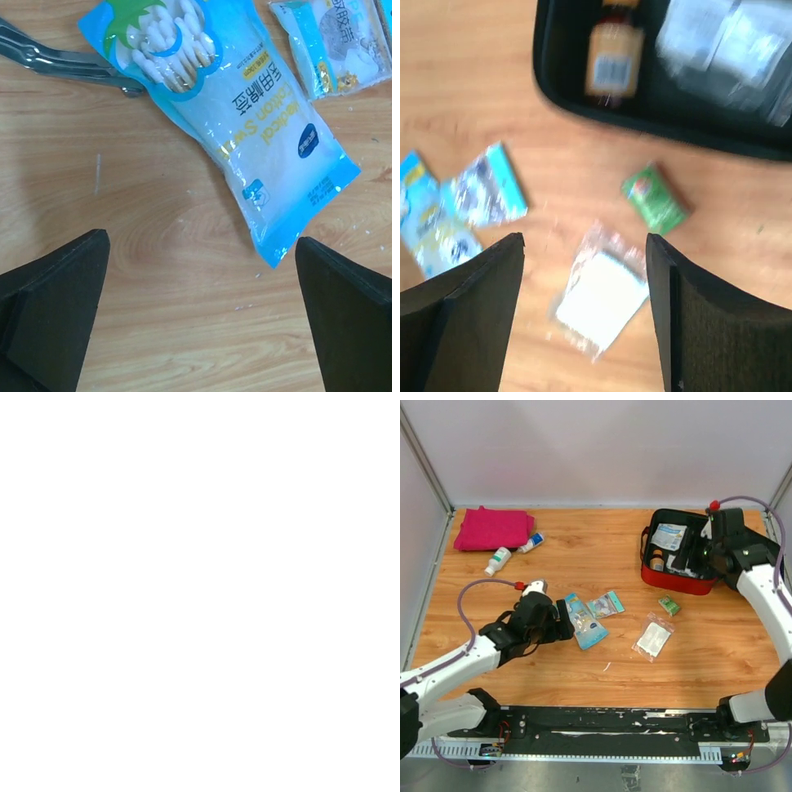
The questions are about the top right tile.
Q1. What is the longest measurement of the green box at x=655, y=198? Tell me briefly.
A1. Judging from the image, the green box at x=655, y=198 is about 5.9 cm long.

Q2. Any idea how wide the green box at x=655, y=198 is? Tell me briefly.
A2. The physical width of the green box at x=655, y=198 comes out to 3.8 cm.

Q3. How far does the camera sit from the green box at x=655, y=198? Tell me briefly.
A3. Relative to the camera, the green box at x=655, y=198 sits at a depth of 31.2 cm.

